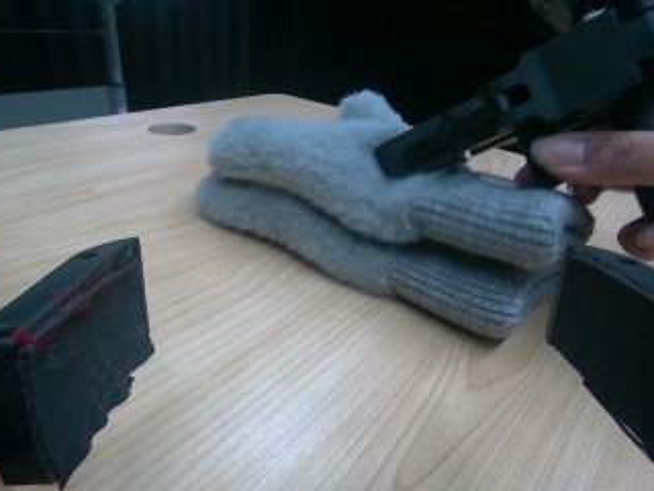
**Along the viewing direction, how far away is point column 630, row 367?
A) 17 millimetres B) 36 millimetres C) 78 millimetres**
C)

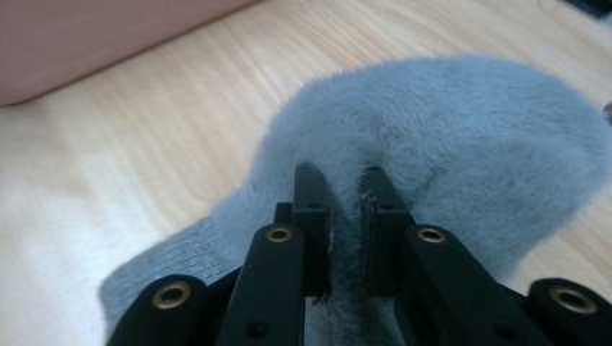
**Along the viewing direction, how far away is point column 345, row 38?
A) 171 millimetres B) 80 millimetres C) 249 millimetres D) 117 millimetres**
C)

